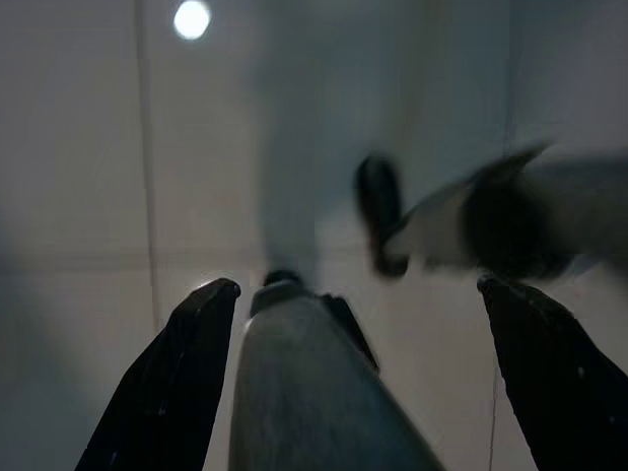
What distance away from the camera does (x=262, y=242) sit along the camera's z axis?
0.569 meters

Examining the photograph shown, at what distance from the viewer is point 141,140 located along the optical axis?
525 mm

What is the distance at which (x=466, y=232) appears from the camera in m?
0.346

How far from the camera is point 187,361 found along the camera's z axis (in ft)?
0.257

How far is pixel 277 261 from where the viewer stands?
0.579m

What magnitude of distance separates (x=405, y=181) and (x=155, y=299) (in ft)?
1.260

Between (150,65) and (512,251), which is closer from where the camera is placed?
(512,251)

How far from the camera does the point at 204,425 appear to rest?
85 millimetres

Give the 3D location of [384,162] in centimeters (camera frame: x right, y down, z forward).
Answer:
(9.8, -10.2, 58.1)

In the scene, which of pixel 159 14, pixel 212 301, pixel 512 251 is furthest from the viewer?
pixel 159 14

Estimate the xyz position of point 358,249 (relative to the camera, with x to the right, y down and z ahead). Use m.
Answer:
(0.064, 0.019, 0.590)

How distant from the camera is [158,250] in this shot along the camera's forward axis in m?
0.550

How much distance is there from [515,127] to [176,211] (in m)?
0.504

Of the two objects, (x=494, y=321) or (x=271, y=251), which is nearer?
(x=494, y=321)

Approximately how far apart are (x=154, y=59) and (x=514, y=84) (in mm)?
505

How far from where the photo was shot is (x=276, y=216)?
0.566 meters

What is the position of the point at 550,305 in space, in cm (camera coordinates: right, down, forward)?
(5.0, 1.5, 8.7)

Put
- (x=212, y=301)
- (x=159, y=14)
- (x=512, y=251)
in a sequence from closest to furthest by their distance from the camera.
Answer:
1. (x=212, y=301)
2. (x=512, y=251)
3. (x=159, y=14)

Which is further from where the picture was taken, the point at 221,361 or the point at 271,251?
the point at 271,251

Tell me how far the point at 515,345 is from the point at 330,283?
50.5cm

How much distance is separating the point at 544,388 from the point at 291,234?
19.65 inches

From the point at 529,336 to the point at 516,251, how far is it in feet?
0.799

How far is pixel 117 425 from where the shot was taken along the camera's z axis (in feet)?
0.217
